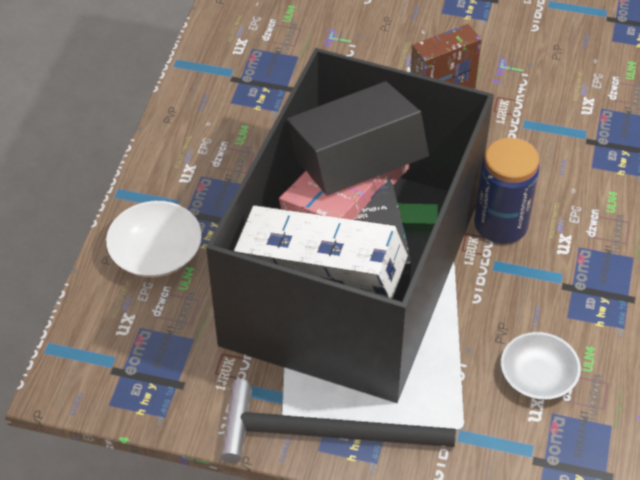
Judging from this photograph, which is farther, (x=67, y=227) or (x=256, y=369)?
(x=67, y=227)

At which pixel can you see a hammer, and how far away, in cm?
(317, 427), 169.8 cm

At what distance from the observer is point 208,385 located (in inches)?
69.53

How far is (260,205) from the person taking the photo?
1787 millimetres

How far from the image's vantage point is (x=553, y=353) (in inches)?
70.32

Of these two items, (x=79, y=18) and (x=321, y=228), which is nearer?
(x=321, y=228)

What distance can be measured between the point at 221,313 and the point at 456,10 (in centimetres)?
77.8

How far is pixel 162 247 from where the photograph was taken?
1.91 metres

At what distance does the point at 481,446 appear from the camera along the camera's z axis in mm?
1707

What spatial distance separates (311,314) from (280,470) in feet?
0.68

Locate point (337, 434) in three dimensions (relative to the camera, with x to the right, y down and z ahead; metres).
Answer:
(0.023, 0.251, 1.698)

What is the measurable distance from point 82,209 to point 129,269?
0.95 metres

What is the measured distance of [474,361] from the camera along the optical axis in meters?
1.79

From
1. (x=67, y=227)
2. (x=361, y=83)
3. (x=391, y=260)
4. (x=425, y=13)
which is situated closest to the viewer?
(x=391, y=260)

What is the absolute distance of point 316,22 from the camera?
2.21m

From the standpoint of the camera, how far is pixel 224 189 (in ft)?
6.50

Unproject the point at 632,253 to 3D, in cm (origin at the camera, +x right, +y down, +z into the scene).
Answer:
(45.1, 1.9, 190.2)

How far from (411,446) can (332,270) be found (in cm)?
26.4
